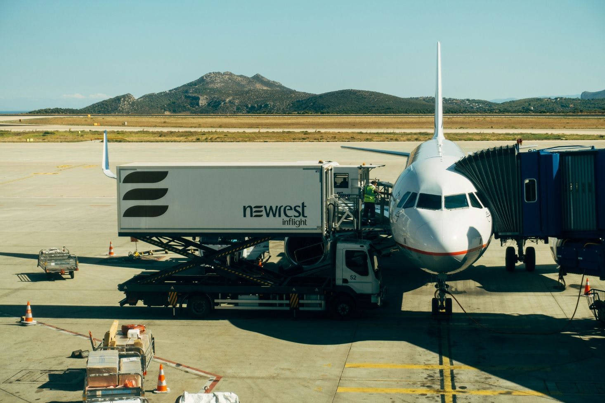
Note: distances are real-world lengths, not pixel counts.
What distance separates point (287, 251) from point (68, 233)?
57.0 ft

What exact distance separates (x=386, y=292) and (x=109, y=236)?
2006 cm

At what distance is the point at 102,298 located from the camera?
78.5 feet

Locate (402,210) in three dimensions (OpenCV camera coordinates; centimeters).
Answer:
(337, 29, 2033)

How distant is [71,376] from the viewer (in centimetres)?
1602

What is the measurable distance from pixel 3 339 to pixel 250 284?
8164 millimetres

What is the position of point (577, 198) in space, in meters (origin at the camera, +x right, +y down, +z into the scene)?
(9.20, -0.10, 20.20)

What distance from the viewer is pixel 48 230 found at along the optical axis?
122 feet

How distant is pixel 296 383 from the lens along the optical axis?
15461mm

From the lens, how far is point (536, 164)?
20.6 metres

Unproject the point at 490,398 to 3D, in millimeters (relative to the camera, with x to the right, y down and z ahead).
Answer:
(4493, 4725, 14445)

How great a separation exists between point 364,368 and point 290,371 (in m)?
2.03

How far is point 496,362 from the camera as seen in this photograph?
16.7 metres

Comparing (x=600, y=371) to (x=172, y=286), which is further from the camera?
(x=172, y=286)

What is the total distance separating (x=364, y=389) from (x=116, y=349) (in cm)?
642

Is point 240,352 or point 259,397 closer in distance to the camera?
point 259,397

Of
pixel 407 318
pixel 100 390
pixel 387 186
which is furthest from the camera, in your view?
pixel 387 186

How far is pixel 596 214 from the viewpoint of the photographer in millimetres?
19906

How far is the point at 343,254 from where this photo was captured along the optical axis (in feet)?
68.5

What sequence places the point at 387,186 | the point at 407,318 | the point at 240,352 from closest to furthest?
the point at 240,352 → the point at 407,318 → the point at 387,186

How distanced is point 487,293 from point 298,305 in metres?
8.28

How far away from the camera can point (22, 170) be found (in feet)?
214

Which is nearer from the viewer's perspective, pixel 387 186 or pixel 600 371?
pixel 600 371
